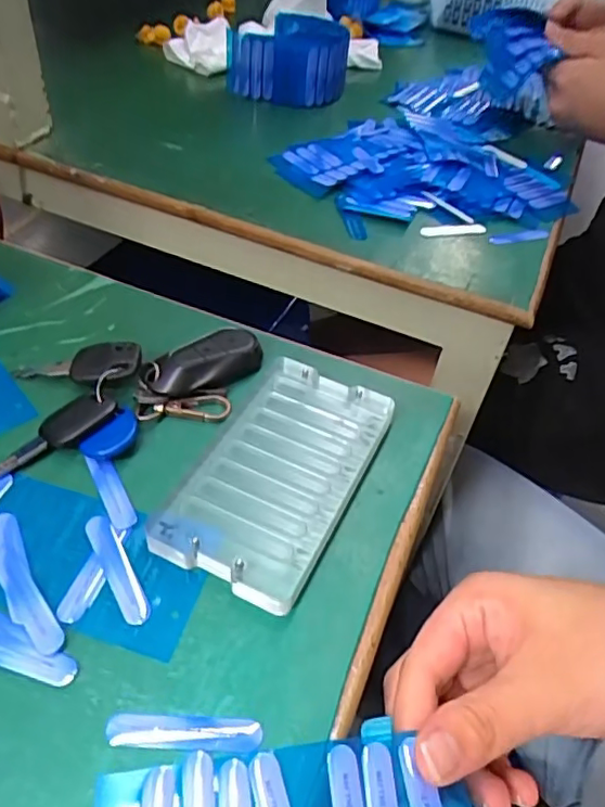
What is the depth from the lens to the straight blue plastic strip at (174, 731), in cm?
20.5
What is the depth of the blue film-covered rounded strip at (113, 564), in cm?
24.1
